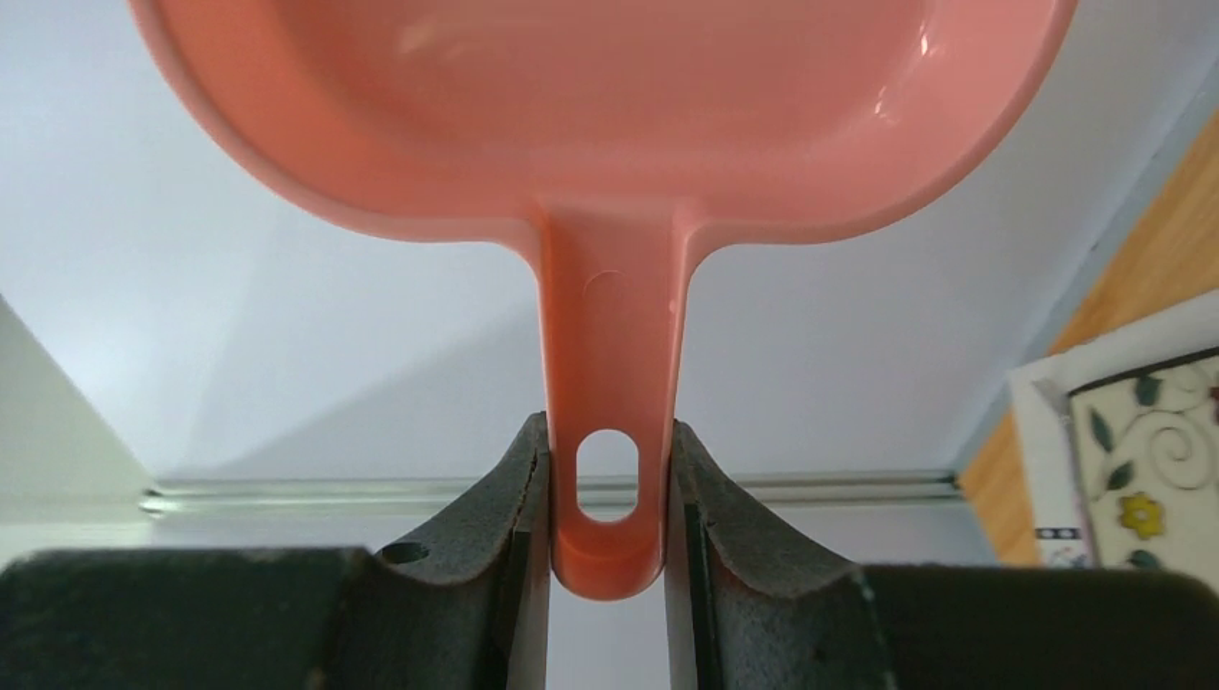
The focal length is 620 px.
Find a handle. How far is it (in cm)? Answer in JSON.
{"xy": [611, 276], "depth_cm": 10.6}
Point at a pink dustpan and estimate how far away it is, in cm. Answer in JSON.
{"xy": [620, 135], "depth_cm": 12.2}
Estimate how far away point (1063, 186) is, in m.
0.479
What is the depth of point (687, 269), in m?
0.105
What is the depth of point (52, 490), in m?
0.721
